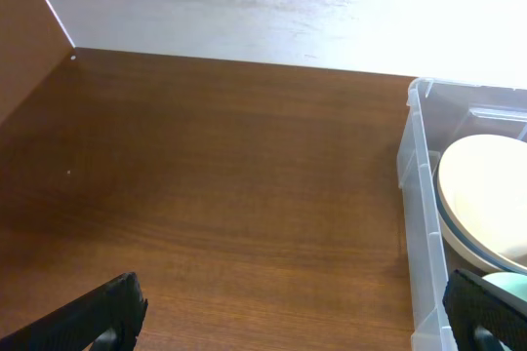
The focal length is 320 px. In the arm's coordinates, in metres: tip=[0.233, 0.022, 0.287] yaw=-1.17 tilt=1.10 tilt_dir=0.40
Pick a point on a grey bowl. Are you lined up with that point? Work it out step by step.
Grey bowl: at (472, 251)
Where the gripper would land, going straight down: below the picture
Gap right in the picture ≈ 0.205 m
Gap up in the picture ≈ 0.118 m
Picture right, in the arm's axes = (cos(yaw), sin(yaw)) = (cos(-1.17), sin(-1.17)) = (0.390, -0.921)
Picture up, in the arm's axes = (-sin(yaw), cos(yaw)) = (0.921, 0.390)
Move = gap right × picture right + gap up × picture up = 0.205 × (0.390, -0.921) + 0.118 × (0.921, 0.390) = (0.189, -0.143) m
Goal = tip + move = (0.233, 0.022) + (0.189, -0.143) = (0.422, -0.121) m
Distance to move = √(0.189² + (-0.143)²) = 0.237 m
Lined up (within 0.02 m)? 0.237 ≥ 0.02, so no
